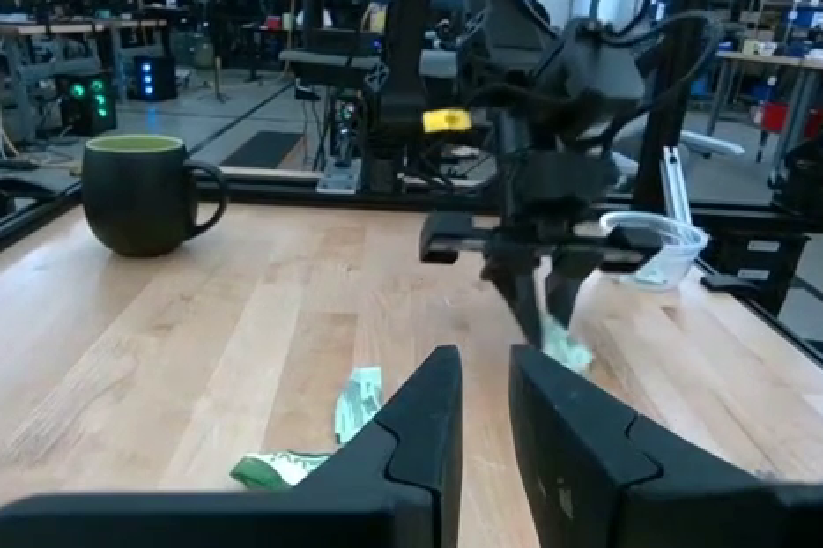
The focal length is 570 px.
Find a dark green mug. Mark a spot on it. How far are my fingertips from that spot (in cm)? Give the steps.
Where the fingertips would meet: pixel (480, 362), depth: about 11.0 cm
Dark green mug: pixel (138, 180), depth: about 51.7 cm
Ahead = object depth - fingertip depth = 51.7 - 11.0 = 40.7 cm
Right of the fingertips: about -27.3 cm
Down from the fingertips: about -9.4 cm
Distance = sqrt(ahead^2 + right^2 + down^2) = sqrt(40.7^2 + (-27.3)^2 + (-9.4)^2) = 49.9 cm
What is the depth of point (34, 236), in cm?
57.5
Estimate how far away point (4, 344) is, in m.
0.40
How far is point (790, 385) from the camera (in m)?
0.43
